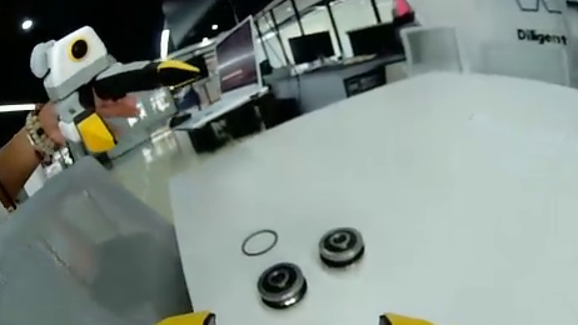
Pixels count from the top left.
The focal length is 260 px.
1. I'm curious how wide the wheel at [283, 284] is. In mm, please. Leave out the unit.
42
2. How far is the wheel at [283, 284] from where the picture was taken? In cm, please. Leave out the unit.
21.0
